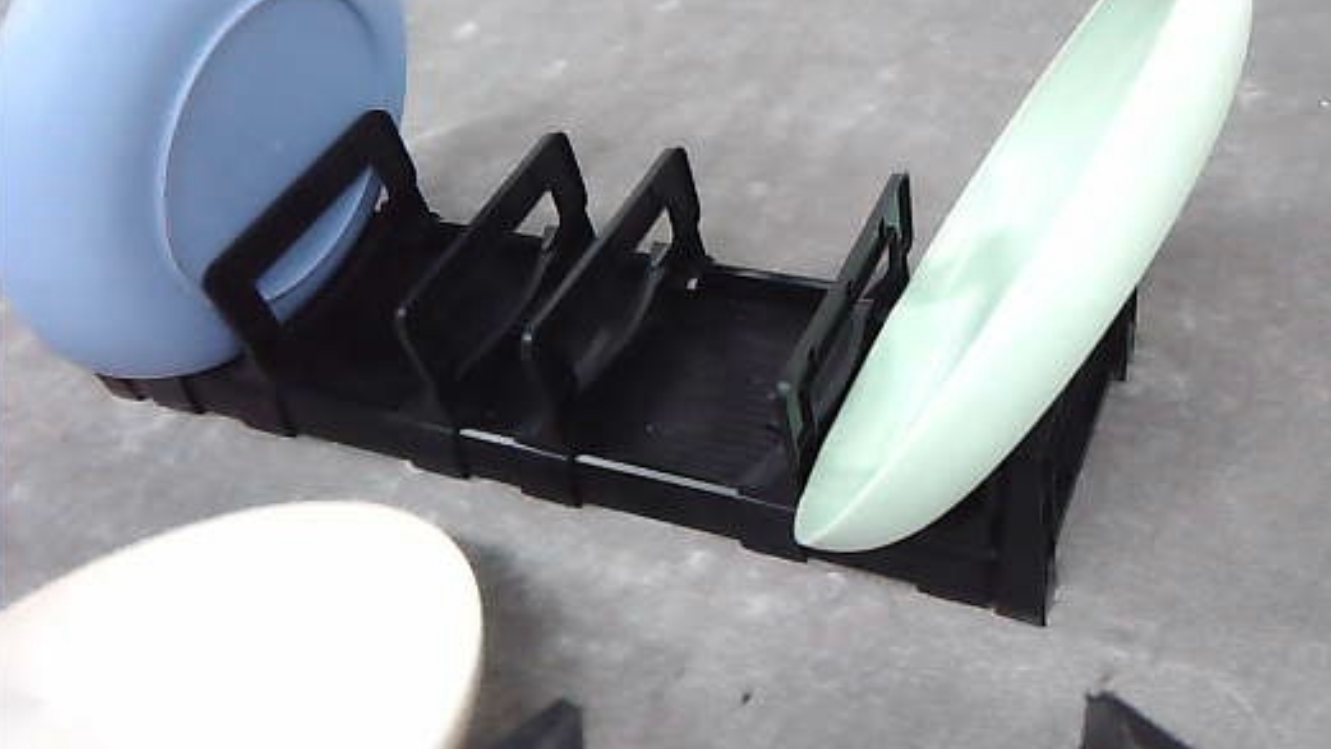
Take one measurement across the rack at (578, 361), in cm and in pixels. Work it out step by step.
Physical size ~ 12.9 cm
Edge pixels: (583, 502), (670, 150)
Apparent size = sqrt((670 - 583)**2 + (502 - 150)**2) = 363 px
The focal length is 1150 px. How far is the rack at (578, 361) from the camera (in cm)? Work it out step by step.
Depth = focal length * physical size / apparent size = 1150 * 12.9 / 363 = 40.9 cm
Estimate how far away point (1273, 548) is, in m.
0.359
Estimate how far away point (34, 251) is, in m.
0.358
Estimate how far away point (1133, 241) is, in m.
0.246
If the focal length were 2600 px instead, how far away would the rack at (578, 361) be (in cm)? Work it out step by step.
Depth = focal length * physical size / apparent size = 2600 * 12.9 / 363 = 92.4 cm
